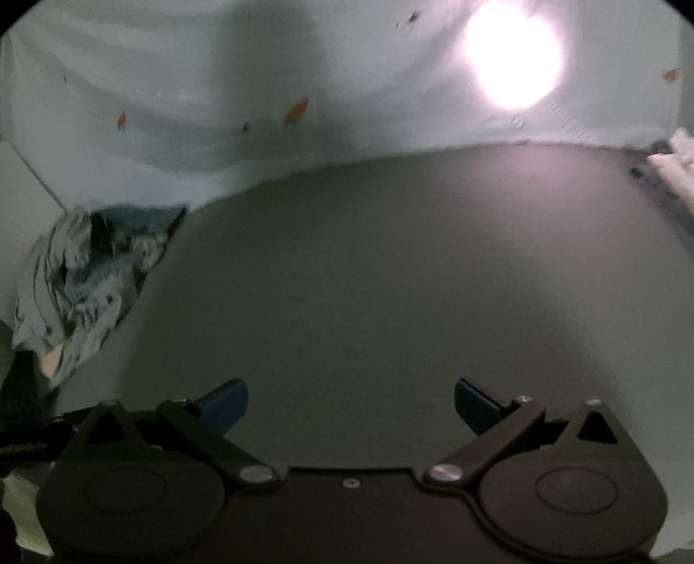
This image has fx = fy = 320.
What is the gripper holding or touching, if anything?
The gripper isn't holding anything between its fingers.
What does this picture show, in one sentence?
A gripper with two dark fingers points at a mostly bare grey surface, with crumpled cloth at the left, some pale material at the right edge, and a pale sheet with small orange and dark marks behind it.
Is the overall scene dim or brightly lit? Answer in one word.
Dim
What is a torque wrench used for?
Tightening bolts to a set torque
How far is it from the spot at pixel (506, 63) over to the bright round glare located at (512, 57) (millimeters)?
19
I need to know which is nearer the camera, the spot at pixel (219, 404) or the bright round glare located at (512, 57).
spot at pixel (219, 404)
